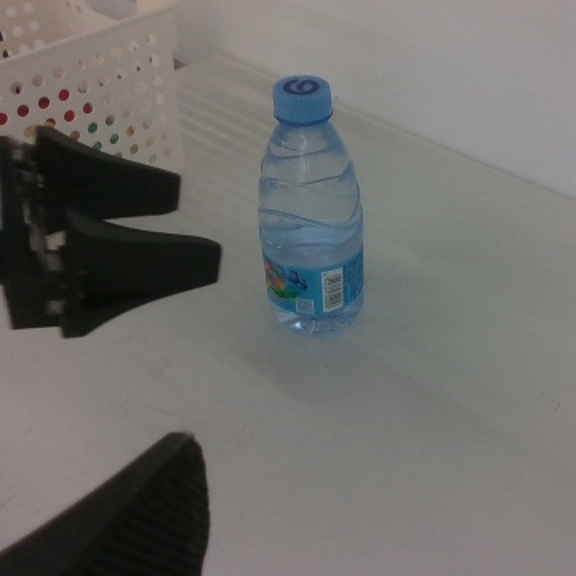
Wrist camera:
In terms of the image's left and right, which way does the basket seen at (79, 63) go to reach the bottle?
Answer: Right
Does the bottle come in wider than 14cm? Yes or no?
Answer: No
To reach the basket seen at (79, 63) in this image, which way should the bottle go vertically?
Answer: Up
